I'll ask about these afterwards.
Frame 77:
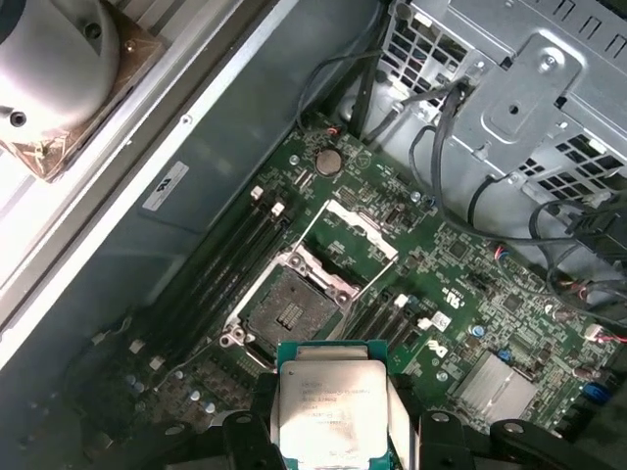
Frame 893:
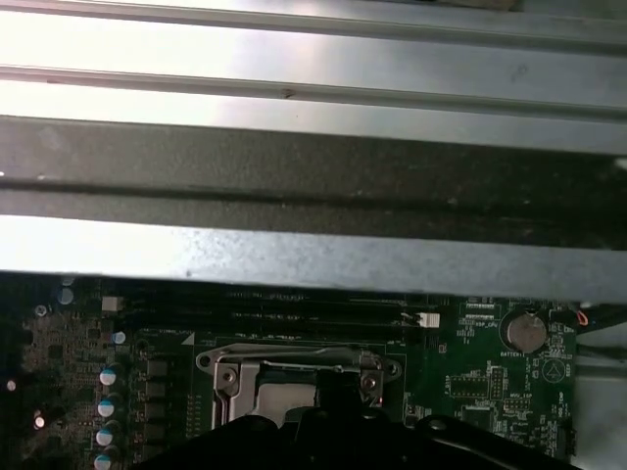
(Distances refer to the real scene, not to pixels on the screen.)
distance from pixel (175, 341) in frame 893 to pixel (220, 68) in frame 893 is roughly 15 centimeters
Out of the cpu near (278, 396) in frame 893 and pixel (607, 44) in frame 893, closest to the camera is the cpu near (278, 396) in frame 893.
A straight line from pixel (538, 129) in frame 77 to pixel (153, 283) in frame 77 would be 28 centimeters long.
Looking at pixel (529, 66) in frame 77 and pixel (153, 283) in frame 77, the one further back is pixel (153, 283) in frame 77.
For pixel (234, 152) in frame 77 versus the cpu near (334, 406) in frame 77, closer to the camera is the cpu near (334, 406) in frame 77.
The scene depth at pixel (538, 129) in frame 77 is 23 centimeters.
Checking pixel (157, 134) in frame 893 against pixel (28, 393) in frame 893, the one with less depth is pixel (157, 134) in frame 893.
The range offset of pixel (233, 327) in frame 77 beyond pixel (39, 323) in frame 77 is 14 centimeters.
